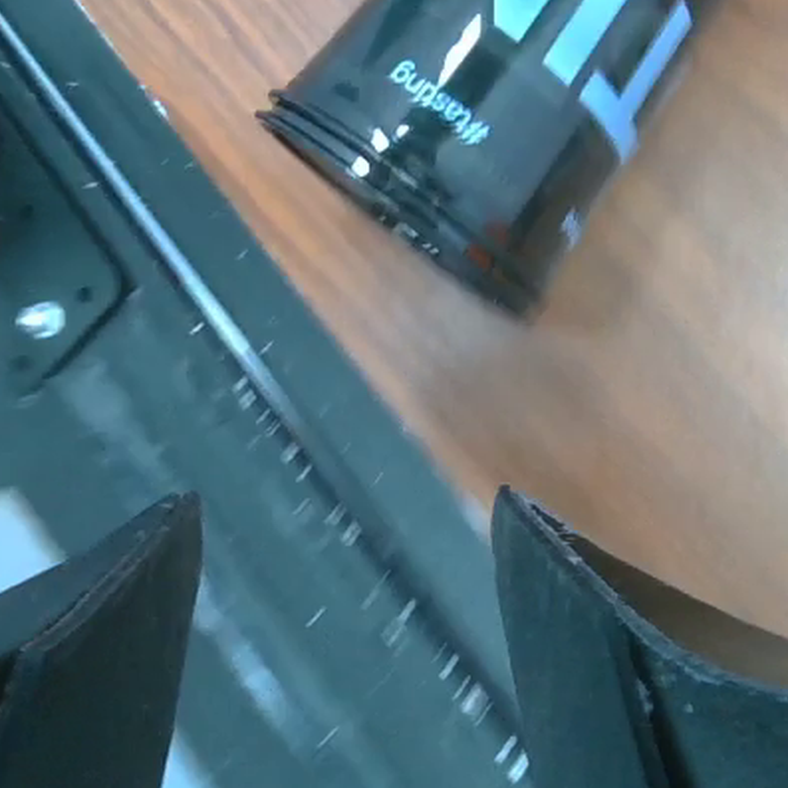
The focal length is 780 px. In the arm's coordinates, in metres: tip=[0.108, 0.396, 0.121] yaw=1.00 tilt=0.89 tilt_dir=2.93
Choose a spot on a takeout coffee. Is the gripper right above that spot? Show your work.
Takeout coffee: pixel (534, 106)
Spot straight below the gripper: (480, 453)
Error right in the image ~ 0.029 m
Error up in the image ~ 0.083 m
Image right, in the arm's axes = (cos(yaw), sin(yaw)) = (cos(1.00), sin(1.00)) = (0.540, 0.841)
Image up, in the arm's axes = (-sin(yaw), cos(yaw)) = (-0.841, 0.540)
Move = error right * image right + error up * image up = 0.029 * (0.540, 0.841) + 0.083 * (-0.841, 0.540) = (-0.054, 0.069) m
New position = tip + move = (0.108, 0.396) + (-0.054, 0.069) = (0.054, 0.465) m
Distance to move = sqrt((-0.054)**2 + 0.069**2) = 0.088 m
Lined up (within 0.02 m)? 0.088 >= 0.02, so no
